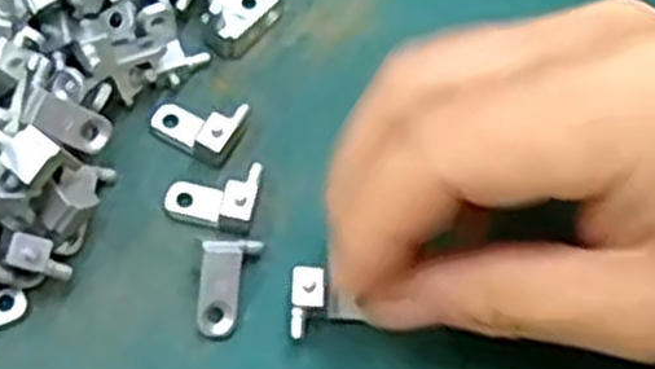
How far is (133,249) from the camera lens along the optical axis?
255 mm

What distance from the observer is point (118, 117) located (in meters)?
0.269

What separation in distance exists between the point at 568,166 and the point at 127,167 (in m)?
0.121

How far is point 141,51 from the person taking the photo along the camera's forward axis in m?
0.260

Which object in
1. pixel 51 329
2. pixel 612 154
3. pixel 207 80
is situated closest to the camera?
pixel 612 154

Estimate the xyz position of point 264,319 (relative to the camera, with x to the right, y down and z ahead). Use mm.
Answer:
(-16, 33, 250)

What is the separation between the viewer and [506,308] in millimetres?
215

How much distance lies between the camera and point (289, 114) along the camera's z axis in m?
0.271

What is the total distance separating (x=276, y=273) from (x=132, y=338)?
3.9 cm

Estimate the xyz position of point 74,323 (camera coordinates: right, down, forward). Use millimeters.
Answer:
(-62, 34, 247)

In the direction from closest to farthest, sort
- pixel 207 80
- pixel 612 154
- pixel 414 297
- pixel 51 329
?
pixel 612 154 < pixel 414 297 < pixel 51 329 < pixel 207 80

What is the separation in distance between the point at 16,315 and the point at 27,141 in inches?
1.87

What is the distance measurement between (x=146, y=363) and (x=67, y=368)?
0.063ft

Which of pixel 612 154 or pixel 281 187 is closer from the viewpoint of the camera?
pixel 612 154

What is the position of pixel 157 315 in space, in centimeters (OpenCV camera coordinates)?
(-4.2, 3.2, 24.8)

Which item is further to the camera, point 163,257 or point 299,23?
point 299,23

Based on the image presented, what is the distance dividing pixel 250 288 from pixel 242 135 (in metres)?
0.041

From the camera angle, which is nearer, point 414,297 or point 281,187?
point 414,297

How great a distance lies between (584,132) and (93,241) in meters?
0.128

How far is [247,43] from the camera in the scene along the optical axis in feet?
0.919

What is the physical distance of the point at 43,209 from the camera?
23.6cm

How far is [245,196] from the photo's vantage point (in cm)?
25.3

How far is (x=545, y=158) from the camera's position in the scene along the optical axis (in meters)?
0.190
